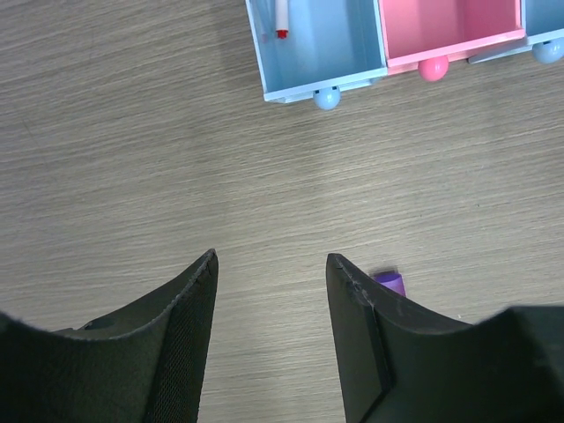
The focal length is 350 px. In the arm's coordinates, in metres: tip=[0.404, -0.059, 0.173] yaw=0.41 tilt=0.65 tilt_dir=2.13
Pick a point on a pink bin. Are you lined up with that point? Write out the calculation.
Pink bin: at (429, 34)
Where the gripper would land if lowered vertically: (296, 192)
Error right in the image ≈ 0.098 m
Error up in the image ≈ 0.123 m
Image right, in the arm's axes = (cos(yaw), sin(yaw)) = (cos(0.41), sin(0.41)) = (0.917, 0.399)
Image up, in the arm's axes = (-sin(yaw), cos(yaw)) = (-0.399, 0.917)
Move = error right × image right + error up × image up = 0.098 × (0.917, 0.399) + 0.123 × (-0.399, 0.917) = (0.041, 0.152) m
New position = tip + move = (0.404, -0.059) + (0.041, 0.152) = (0.445, 0.093) m
Distance to move = √(0.041² + 0.152²) = 0.157 m
Lined up (within 0.02 m)? 0.157 ≥ 0.02, so no
